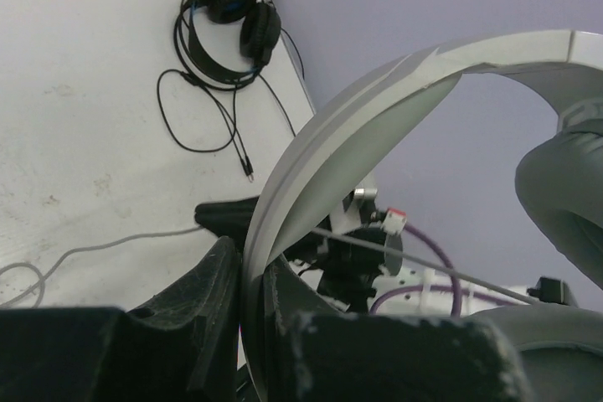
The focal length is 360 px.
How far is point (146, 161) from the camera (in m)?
0.562
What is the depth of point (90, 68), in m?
0.537
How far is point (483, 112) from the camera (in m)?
0.662
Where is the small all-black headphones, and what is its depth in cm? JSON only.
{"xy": [256, 54], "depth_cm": 70.3}
